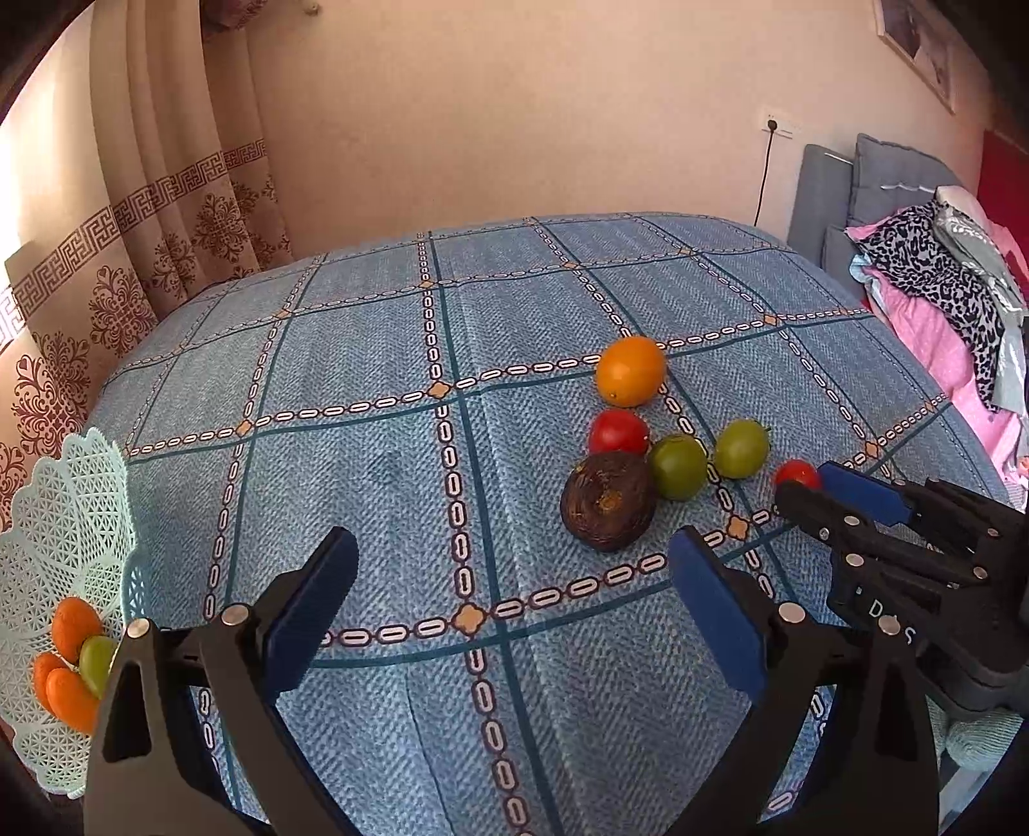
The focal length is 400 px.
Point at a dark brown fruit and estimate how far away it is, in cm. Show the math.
Position in the image: (609, 498)
Edge pixels: (587, 543), (632, 454)
Size in pixels = √((632 - 587)² + (543 - 454)²) = 100 px
Physical size ≈ 4.0 cm
Distance from the camera = focal length · physical size / size in pixels = 400 · 4.0 / 100 = 16.0 cm
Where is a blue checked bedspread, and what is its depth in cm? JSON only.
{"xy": [501, 677], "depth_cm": 12.2}
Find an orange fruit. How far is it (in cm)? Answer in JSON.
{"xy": [630, 370], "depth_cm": 19.3}
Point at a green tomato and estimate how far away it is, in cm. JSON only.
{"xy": [676, 460], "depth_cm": 15.8}
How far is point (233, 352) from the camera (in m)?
0.255
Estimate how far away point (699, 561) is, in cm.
9.0
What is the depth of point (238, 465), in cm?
18.5
